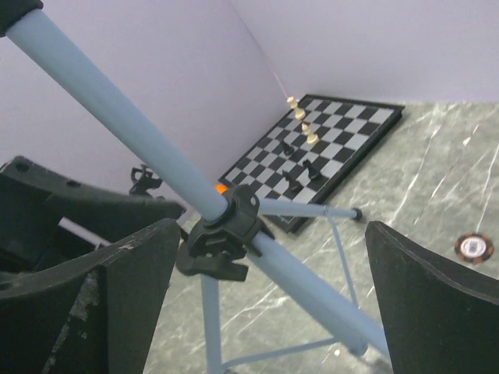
Suppose the round chip at <473, 245> is dragged straight away from the black clamp knob at <218, 243>. Which way does it move in the camera's view, left or right?
right

Which of left or right would make the claim 'the round chip at <473, 245> isn't on the gripper's ___' a lie, judging by the camera view?
right

Suppose the round chip at <473, 245> and the black clamp knob at <218, 243> were shifted, keeping their distances from the camera, so it looked straight through both. Which would be in front, the black clamp knob at <218, 243> or the round chip at <473, 245>?
the black clamp knob

